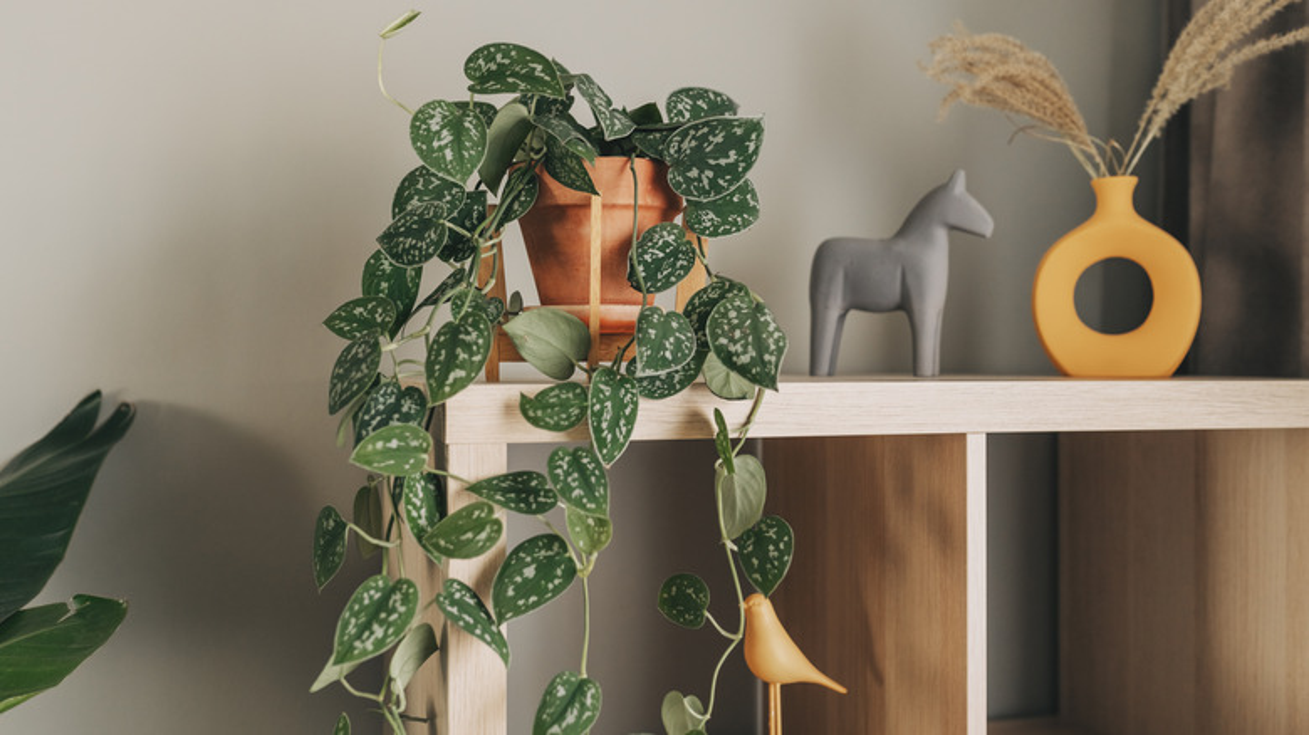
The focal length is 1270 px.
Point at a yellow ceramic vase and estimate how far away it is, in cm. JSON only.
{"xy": [1163, 279], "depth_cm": 111.0}
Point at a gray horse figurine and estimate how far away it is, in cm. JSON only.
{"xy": [893, 276], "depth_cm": 106.7}
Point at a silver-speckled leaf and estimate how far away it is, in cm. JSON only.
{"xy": [712, 155], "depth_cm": 82.2}
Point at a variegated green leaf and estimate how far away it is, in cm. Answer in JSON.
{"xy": [512, 71], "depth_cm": 80.3}
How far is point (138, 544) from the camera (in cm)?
110.6
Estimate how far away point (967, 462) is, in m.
0.922
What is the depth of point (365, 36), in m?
1.144
